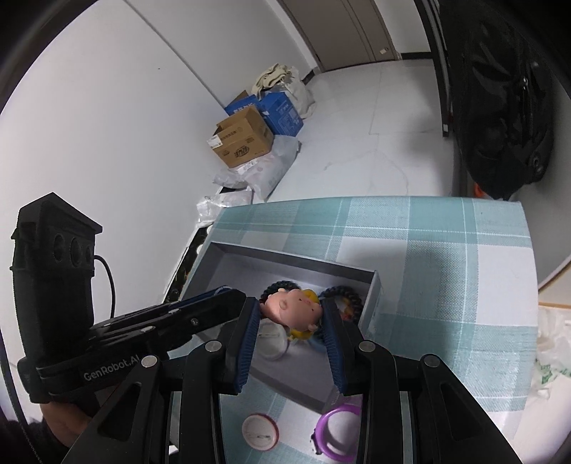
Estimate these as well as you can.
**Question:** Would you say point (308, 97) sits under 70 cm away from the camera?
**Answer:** No

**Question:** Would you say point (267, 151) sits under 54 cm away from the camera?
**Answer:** No

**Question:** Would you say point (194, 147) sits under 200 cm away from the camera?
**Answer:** Yes

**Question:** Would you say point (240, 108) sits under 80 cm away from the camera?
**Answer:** No

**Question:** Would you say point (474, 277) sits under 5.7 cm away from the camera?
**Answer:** No

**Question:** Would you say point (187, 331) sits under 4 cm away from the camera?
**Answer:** No

